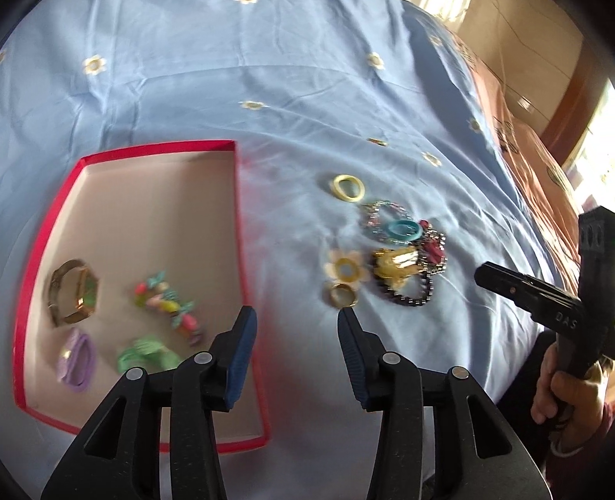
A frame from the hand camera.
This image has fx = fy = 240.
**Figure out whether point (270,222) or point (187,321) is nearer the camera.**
It's point (187,321).

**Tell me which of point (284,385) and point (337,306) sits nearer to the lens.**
I'd say point (284,385).

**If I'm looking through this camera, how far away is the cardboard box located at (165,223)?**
Looks like 0.194 metres.

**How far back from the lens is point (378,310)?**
The depth is 0.191 metres.

